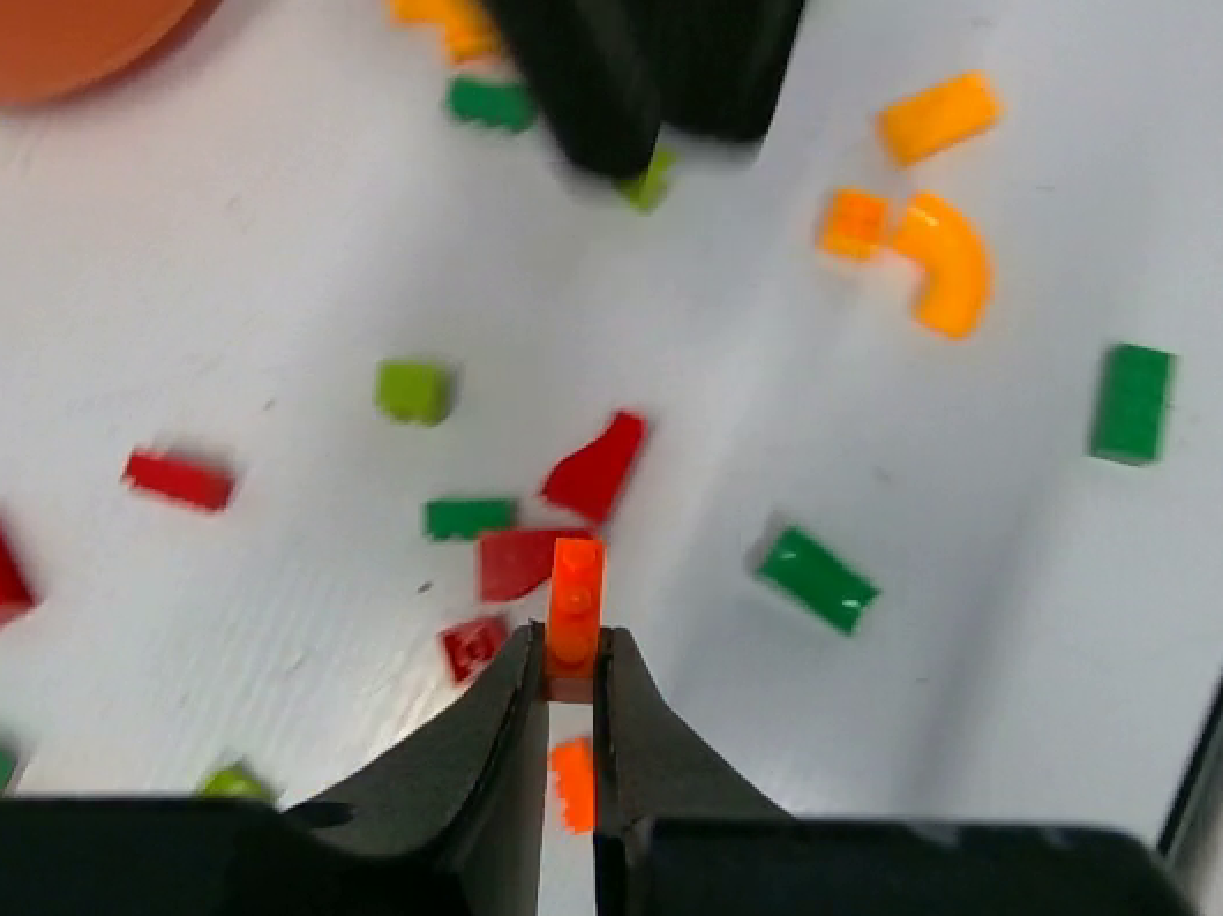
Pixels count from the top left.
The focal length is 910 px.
Operator: what move in the camera's directions, left/right, up/down and forward/back, gets the curved yellow lego near (938,236) to where the small orange brick near (854,218) is?
Robot: 2.4 cm left, then 0.5 cm up, then 0.1 cm back
Operator: Is the small orange brick near (854,218) thinner than 4 cm in width?
Robot: yes
